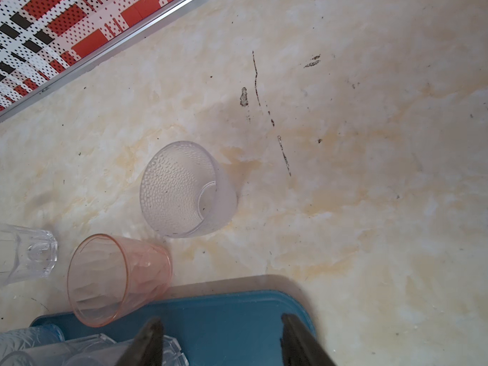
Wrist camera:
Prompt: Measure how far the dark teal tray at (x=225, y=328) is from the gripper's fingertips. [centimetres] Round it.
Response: About 15cm.

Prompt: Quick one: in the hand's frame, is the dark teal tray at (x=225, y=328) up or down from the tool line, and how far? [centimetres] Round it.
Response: 12cm down.

